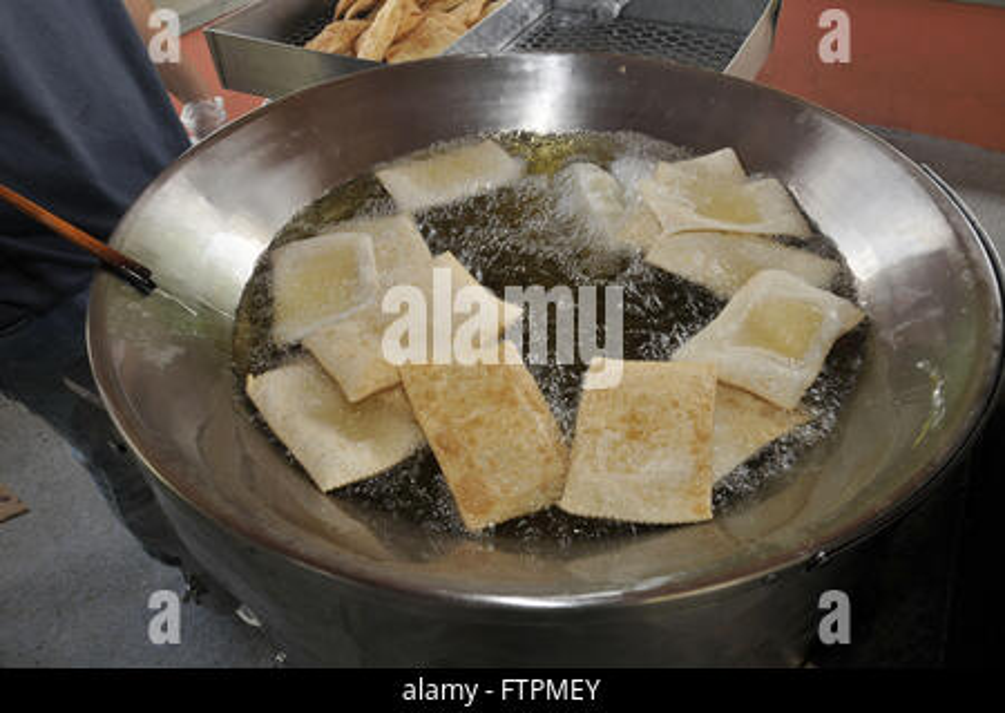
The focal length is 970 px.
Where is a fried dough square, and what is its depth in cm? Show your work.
Location: (735, 260)
Opposite edges: (646, 253), (838, 269)
Size in pixels = √((838 - 646)² + (269 - 253)²) = 193 px
Real size ≈ 16.0 cm
Distance from the camera = focal length × real size / size in pixels = 970 × 16.0 / 193 = 80.4 cm
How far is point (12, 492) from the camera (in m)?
1.038
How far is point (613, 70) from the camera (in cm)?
92.5
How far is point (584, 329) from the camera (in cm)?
75.9
